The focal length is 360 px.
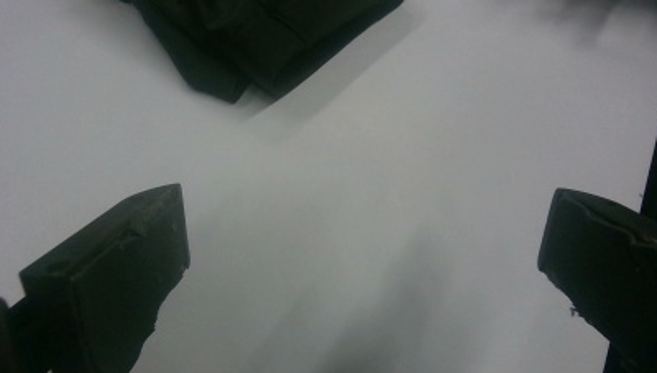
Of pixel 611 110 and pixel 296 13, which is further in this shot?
pixel 611 110

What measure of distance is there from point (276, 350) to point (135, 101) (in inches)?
5.71

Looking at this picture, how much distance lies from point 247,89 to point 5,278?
5.31 inches

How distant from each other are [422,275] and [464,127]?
0.100m

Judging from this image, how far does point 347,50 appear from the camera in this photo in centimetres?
23.6

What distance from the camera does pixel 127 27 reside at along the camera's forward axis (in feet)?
0.713

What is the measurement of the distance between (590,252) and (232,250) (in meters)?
0.122

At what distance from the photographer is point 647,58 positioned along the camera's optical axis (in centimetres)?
28.7

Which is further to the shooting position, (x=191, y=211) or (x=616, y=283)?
(x=191, y=211)

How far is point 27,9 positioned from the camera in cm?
21.1

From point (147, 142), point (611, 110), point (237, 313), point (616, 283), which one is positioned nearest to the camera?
point (616, 283)

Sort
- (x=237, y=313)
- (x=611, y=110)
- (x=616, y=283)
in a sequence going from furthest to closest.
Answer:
(x=611, y=110) → (x=237, y=313) → (x=616, y=283)

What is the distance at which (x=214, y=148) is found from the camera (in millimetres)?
177

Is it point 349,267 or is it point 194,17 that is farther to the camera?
point 194,17

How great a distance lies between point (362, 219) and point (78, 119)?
0.149 meters

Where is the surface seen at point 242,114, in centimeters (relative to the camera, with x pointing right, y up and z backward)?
(-4.6, 3.9, -19.2)

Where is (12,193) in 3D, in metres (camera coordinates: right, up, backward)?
(-0.135, -0.003, -0.152)

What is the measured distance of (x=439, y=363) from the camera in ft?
0.444

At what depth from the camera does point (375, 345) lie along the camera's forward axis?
0.443 feet

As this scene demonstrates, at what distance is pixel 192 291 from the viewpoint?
0.139 meters

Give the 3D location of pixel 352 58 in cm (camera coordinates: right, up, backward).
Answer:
(1.5, 8.3, -23.2)

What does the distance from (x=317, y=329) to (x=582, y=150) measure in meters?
0.191

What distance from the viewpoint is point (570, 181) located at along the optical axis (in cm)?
19.8
